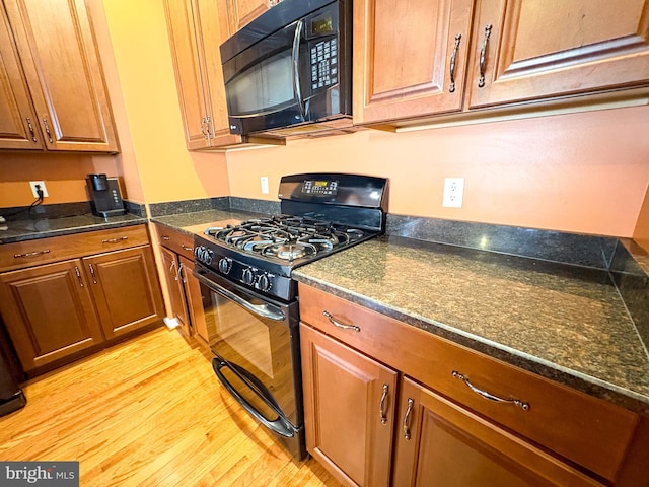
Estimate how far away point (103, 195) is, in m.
1.979
